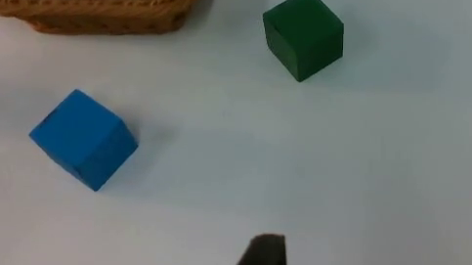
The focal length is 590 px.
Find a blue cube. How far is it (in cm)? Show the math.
Pixel: (83, 136)
Endpoints: (55, 108), (116, 169)
Apparent size = sqrt((116 - 55)^2 + (169 - 108)^2) = 86 px
Real size ≈ 6.5 cm
Distance from the camera = focal length * real size / apparent size = 590 * 6.5 / 86 = 44.6 cm
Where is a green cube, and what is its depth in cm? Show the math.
Pixel: (303, 28)
Endpoints: (285, 2), (325, 66)
Apparent size = sqrt((325 - 285)^2 + (66 - 2)^2) = 75 px
Real size ≈ 6.4 cm
Distance from the camera = focal length * real size / apparent size = 590 * 6.4 / 75 = 50.3 cm
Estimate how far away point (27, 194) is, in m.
0.472
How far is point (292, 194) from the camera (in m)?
0.468
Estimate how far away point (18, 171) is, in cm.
48.1
